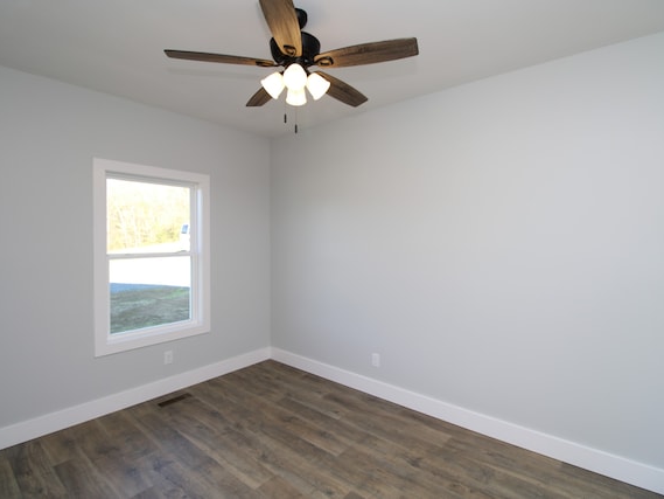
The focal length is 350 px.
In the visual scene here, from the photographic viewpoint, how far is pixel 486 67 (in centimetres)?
242

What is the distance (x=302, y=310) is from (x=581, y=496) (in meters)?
2.70

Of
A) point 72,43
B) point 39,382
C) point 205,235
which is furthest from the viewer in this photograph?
point 205,235

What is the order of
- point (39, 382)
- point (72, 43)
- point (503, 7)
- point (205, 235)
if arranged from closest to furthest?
point (503, 7) < point (72, 43) < point (39, 382) < point (205, 235)

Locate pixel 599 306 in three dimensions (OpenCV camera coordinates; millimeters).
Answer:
(1688, 362, 2204)

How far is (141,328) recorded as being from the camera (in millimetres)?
3250

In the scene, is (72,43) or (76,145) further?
(76,145)

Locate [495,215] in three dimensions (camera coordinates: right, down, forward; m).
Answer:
(1.21, -0.25, 2.59)

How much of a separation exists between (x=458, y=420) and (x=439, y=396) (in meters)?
0.21

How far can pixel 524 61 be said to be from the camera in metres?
2.33

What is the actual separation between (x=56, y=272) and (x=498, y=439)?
357 centimetres

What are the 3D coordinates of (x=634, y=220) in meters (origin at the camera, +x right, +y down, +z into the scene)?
(1.81, -0.17, 2.09)

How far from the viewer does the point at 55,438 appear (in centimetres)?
255

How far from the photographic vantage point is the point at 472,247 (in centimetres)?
270

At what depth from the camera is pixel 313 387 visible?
3.46 metres

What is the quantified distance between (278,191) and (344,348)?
1.95 metres

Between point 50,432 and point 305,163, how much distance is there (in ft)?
10.5

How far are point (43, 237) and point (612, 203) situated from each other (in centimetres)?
392

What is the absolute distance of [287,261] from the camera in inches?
160

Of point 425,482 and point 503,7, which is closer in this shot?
point 503,7

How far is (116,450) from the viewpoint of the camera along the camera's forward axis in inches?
95.7

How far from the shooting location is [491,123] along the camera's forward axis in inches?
102
